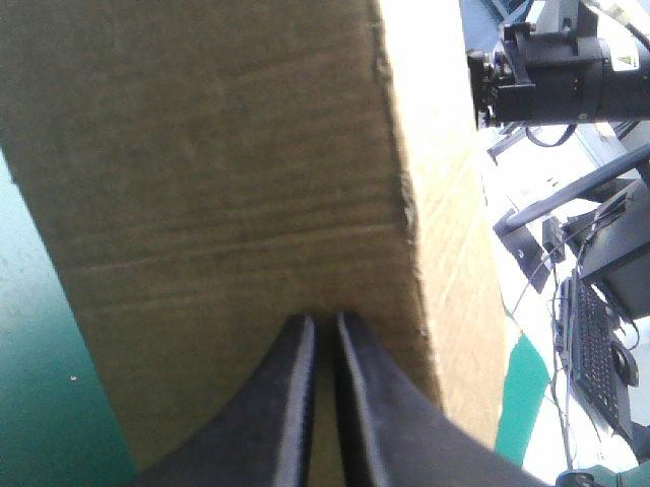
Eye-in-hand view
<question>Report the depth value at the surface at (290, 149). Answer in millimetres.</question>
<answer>about 106 millimetres</answer>
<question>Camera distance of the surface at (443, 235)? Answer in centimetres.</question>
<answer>about 13.2 centimetres</answer>
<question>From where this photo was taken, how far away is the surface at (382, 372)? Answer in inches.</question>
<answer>about 3.5 inches</answer>
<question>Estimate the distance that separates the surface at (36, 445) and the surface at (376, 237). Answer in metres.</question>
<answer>about 0.309 metres</answer>
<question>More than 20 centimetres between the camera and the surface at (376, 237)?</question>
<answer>no</answer>
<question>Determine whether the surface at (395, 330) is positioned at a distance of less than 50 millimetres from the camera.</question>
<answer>no</answer>
